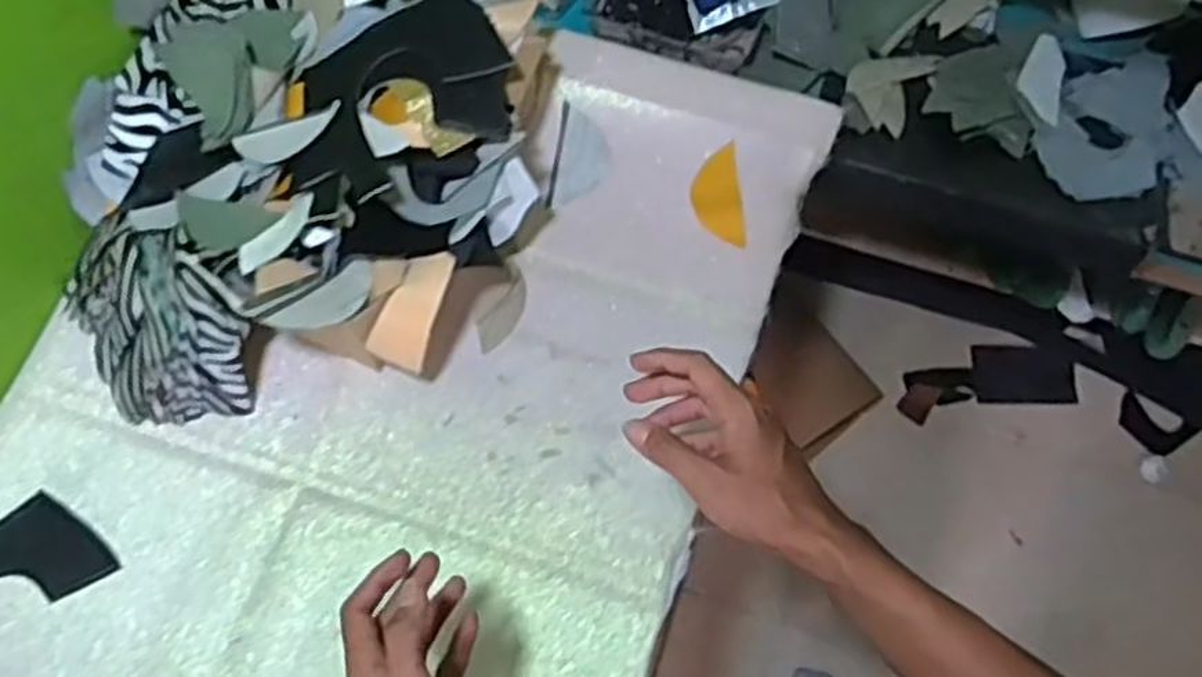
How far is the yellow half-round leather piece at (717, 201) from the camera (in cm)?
92.5
